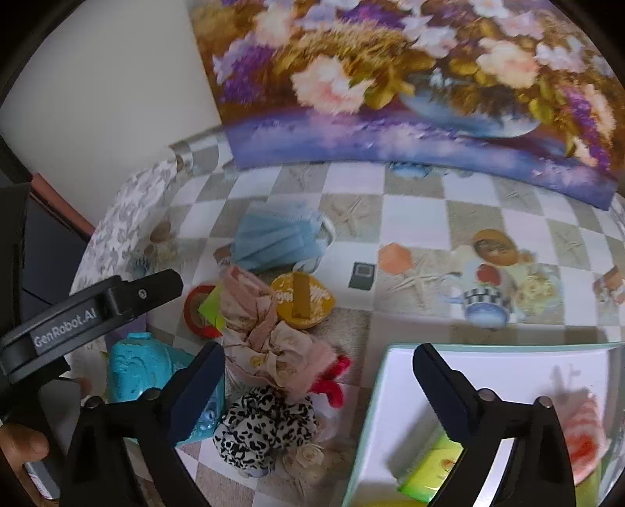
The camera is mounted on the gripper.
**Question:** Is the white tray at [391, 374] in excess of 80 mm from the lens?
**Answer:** yes

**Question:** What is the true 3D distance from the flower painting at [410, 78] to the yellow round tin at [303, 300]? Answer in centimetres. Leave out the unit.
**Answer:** 24.2

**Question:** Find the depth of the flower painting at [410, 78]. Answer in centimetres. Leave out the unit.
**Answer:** 16.7

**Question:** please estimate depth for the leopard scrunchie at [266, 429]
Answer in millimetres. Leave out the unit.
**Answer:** 138

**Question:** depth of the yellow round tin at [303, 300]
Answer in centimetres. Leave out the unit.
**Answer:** 18.1

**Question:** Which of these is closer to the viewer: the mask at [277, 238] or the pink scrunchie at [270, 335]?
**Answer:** pink scrunchie

